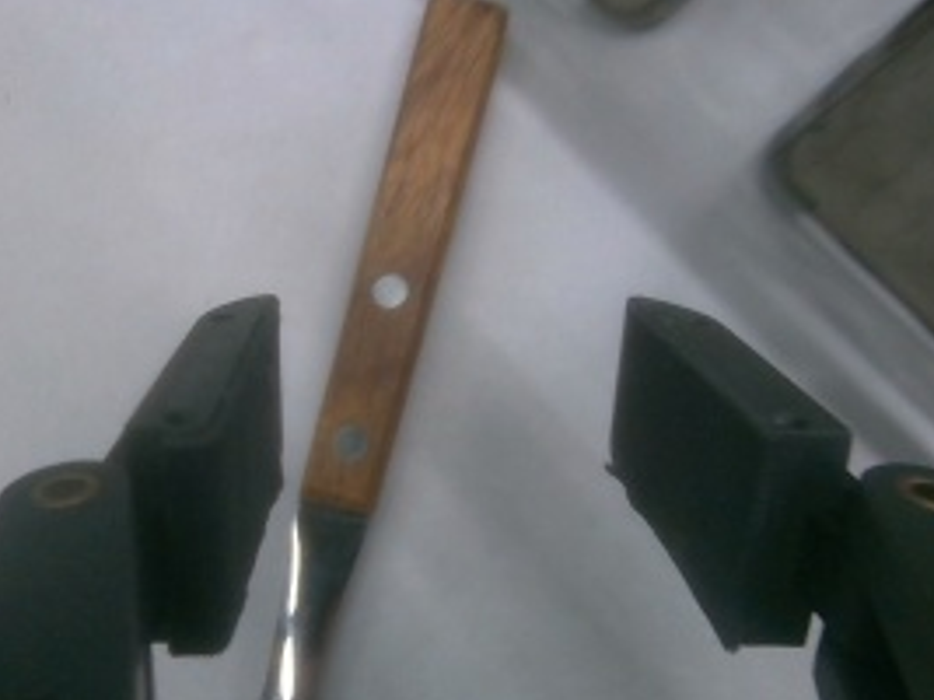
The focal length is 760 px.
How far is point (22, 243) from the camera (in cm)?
15.0
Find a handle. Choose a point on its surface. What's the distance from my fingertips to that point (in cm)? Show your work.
Where the fingertips would meet: at (440, 345), depth ~ 11.2 cm
Handle: at (460, 40), depth ~ 14.2 cm
Forward = object depth - fingertip depth = 14.2 - 11.2 = 3.0 cm
Right of the fingertips ~ 0.6 cm
Down from the fingertips ~ -5.5 cm
Distance = sqrt(forward**2 + right**2 + down**2) = sqrt(3.0**2 + 0.6**2 + (-5.5)**2) = 6.3 cm
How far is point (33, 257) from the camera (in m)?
0.149
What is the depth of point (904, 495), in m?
0.065
